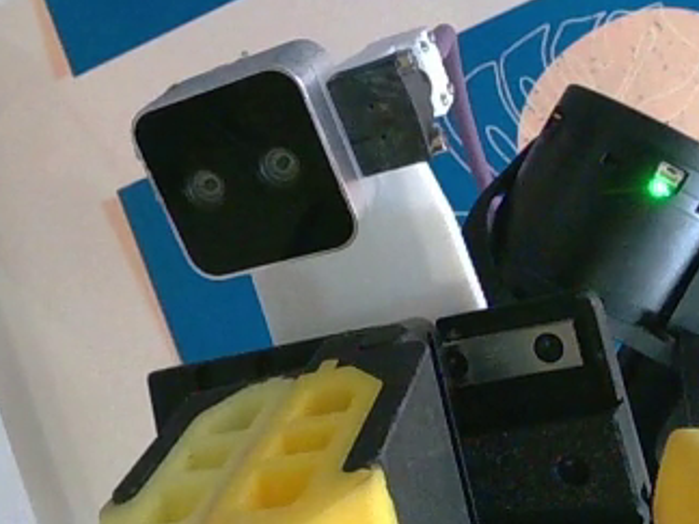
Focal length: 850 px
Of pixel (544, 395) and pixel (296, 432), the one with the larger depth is pixel (544, 395).
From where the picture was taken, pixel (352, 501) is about 12 centimeters away.
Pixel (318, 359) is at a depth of 16 centimeters.
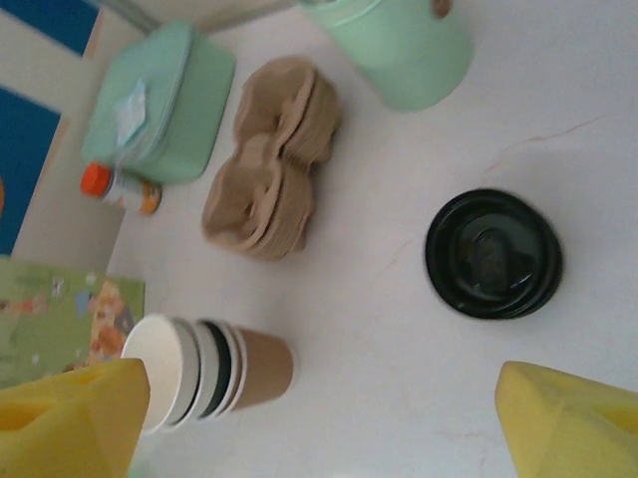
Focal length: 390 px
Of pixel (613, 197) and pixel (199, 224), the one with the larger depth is pixel (199, 224).
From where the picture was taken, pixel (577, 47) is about 33 centimeters away.
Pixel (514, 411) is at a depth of 9 centimeters.
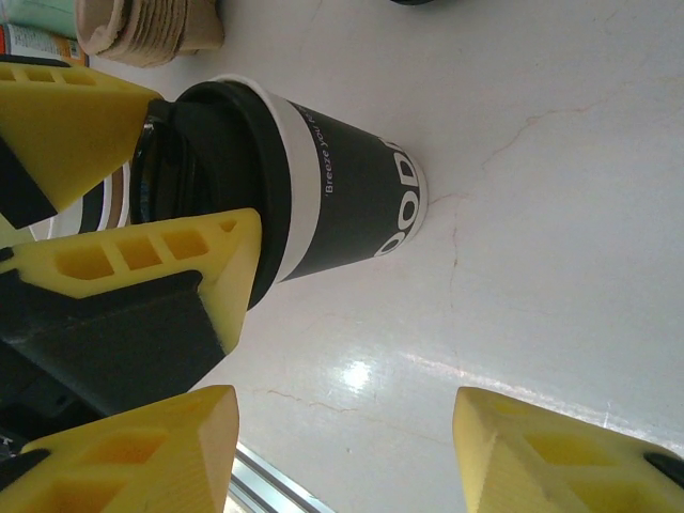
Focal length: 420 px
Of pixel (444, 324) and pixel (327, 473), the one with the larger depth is pixel (327, 473).
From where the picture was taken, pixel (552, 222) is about 19 centimeters away.
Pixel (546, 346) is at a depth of 19 centimeters.
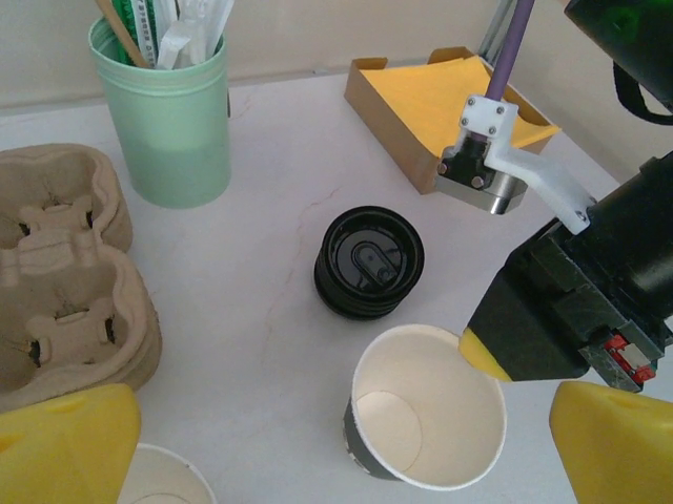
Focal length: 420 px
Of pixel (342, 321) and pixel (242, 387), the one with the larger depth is pixel (342, 321).
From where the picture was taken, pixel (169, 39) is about 29 centimeters away.
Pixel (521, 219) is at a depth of 51 centimeters.
